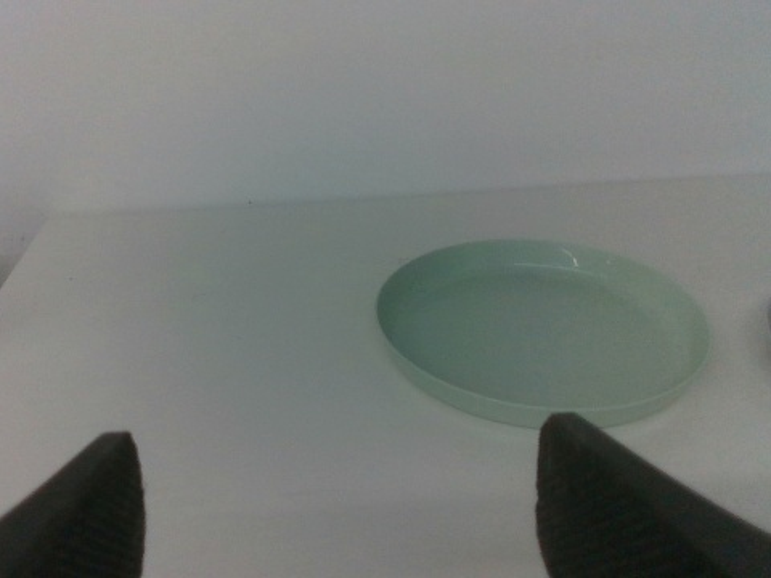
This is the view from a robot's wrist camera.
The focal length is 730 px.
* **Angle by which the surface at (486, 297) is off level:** 1 deg
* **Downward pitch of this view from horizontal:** 29 deg
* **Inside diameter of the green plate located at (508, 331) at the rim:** 177 millimeters
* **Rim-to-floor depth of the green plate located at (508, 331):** 15 millimeters
